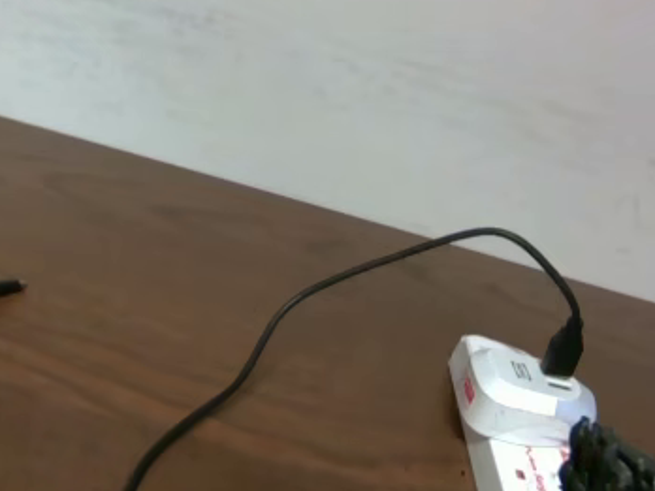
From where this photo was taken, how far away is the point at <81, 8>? approx. 545 millimetres
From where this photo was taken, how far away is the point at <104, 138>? approx. 599 millimetres
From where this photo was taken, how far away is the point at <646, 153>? approx. 601 millimetres
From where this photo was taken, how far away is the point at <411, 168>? approx. 612 millimetres
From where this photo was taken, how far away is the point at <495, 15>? approx. 553 millimetres
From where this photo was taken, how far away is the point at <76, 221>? approx. 460 millimetres
